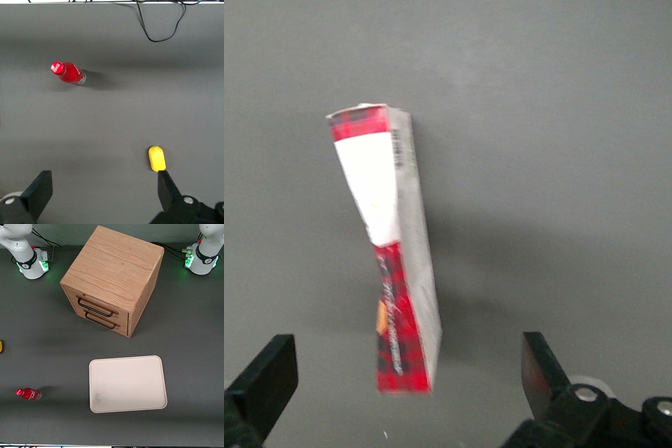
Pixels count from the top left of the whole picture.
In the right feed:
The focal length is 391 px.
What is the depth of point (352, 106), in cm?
36.2
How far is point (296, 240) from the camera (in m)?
0.394
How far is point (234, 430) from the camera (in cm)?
8.5
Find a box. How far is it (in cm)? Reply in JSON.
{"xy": [390, 257], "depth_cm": 27.4}
